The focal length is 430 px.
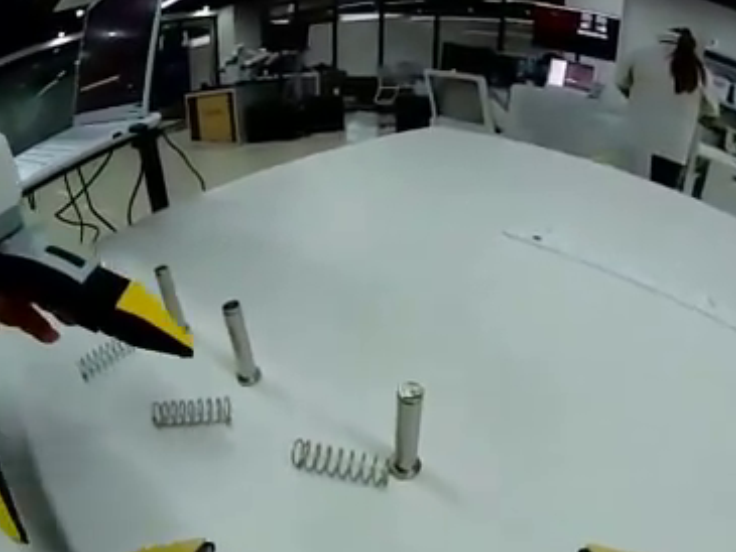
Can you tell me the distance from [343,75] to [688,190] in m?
4.587

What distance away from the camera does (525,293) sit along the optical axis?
0.367 meters

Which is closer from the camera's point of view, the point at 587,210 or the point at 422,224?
the point at 422,224

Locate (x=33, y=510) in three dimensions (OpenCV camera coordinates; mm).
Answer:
(-210, 126, 171)

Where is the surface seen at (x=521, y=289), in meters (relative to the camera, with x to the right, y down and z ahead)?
(0.139, 0.008, 0.372)

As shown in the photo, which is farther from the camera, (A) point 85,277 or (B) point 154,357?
(B) point 154,357

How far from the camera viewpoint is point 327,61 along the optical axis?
5.634 meters

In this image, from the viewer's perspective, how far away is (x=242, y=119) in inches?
188.61

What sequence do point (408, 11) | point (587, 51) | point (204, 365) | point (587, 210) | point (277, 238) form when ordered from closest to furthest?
point (204, 365) → point (277, 238) → point (587, 210) → point (587, 51) → point (408, 11)

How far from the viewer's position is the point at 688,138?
5.833 feet

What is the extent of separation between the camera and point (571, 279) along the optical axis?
0.394 m

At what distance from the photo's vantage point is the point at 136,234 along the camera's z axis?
531 millimetres

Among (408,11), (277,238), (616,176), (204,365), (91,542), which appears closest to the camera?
(91,542)

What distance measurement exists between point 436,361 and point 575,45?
3.388 m

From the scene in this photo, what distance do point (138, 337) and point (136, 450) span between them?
8.1 centimetres

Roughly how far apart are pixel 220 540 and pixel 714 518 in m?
0.278

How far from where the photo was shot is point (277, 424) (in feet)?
0.782

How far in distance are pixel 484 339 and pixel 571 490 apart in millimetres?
136

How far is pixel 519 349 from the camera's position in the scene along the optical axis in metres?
0.296

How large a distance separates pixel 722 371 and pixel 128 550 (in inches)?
17.76

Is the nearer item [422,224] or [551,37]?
[422,224]

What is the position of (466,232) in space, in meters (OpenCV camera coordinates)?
(0.111, -0.052, 0.480)

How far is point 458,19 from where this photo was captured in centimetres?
499.8
